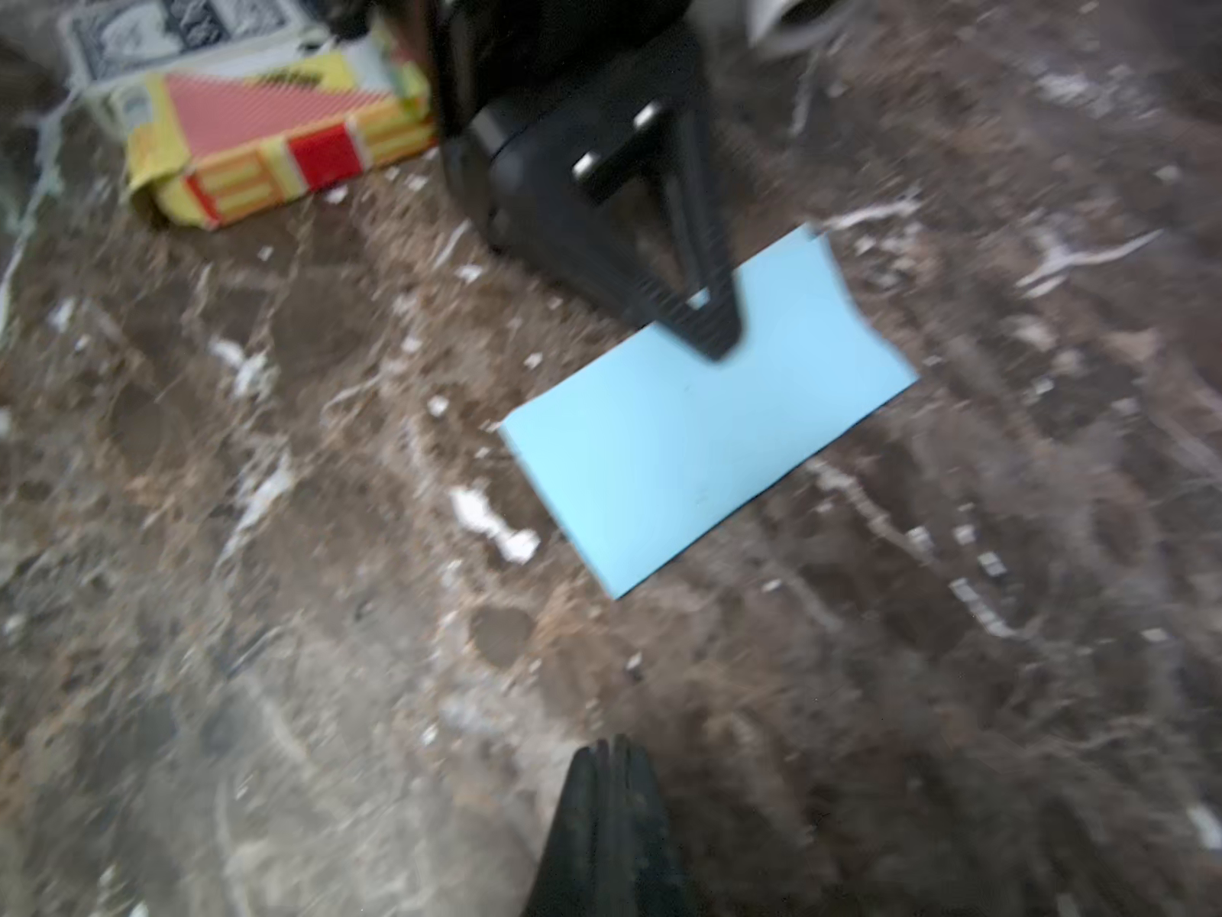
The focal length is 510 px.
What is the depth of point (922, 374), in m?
0.172
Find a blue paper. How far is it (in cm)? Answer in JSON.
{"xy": [664, 434], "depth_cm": 15.4}
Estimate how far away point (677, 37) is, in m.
0.135
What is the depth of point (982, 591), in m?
0.141
